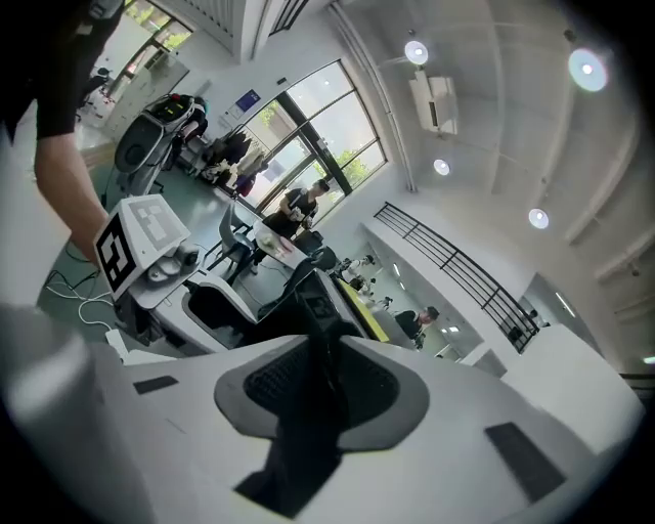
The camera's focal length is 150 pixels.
depth offset the surface at (420, 225) relative to the surface at (468, 234): 99 centimeters
depth offset the surface at (399, 229) relative to the fridge near (329, 296): 468 centimeters
depth offset the surface at (382, 239) relative to the surface at (304, 178): 86 centimeters
depth offset the surface at (413, 253) relative to the surface at (265, 265): 150 centimeters
the surface at (468, 234) to the fridge near (329, 296) dist: 533 centimeters
